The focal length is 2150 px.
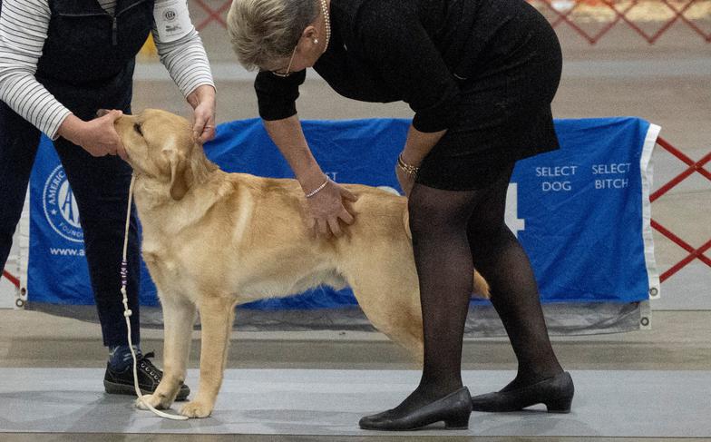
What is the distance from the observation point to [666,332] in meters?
7.91

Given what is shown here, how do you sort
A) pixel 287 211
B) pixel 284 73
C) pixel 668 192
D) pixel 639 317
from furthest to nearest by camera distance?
pixel 668 192
pixel 639 317
pixel 287 211
pixel 284 73

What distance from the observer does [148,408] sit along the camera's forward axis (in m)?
6.00

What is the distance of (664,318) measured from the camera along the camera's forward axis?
27.2ft

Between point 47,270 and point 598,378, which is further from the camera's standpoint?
point 47,270

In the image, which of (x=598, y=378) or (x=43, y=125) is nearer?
(x=43, y=125)

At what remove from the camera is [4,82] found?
220 inches

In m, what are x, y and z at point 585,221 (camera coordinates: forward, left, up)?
(7.76, -0.83, 0.00)

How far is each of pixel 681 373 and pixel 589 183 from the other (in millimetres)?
1218

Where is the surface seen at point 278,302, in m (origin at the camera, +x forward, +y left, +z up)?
(7.80, 0.28, -0.30)

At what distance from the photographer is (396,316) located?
5.76m

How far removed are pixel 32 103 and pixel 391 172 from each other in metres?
2.42

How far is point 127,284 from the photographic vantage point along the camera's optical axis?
6453 mm

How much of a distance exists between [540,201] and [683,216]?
11.4ft

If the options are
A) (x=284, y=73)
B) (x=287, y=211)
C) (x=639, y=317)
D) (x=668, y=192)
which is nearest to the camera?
(x=284, y=73)

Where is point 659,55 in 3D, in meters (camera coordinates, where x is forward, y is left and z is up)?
(24.06, -3.41, 1.85)

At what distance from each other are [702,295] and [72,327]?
2.55 metres

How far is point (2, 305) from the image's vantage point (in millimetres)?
8648

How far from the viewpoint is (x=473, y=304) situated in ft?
25.2

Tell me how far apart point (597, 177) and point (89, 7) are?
8.63ft

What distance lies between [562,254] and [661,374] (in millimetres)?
1158

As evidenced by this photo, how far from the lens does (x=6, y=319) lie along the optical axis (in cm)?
833

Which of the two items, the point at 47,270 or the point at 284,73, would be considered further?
the point at 47,270
